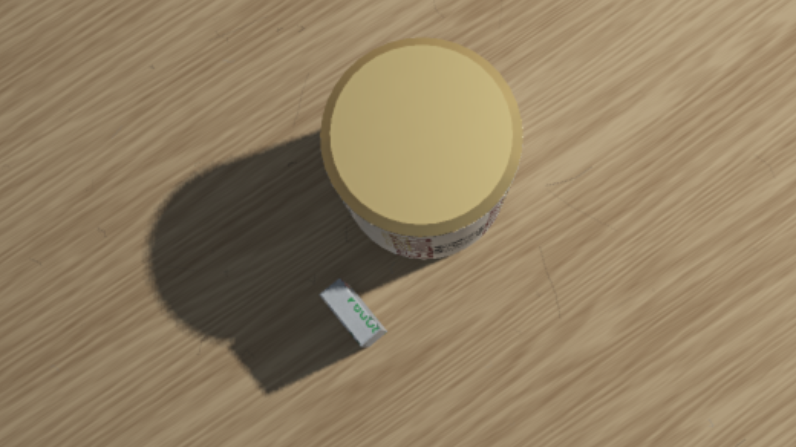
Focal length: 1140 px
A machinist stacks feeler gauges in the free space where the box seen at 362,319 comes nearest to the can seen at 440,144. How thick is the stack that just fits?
0.02 meters
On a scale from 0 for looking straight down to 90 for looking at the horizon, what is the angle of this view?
7 degrees
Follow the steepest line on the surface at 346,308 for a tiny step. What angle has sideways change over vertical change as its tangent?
90 degrees
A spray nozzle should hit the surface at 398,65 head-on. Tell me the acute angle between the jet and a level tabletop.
90 degrees
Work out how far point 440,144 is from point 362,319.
0.09 meters
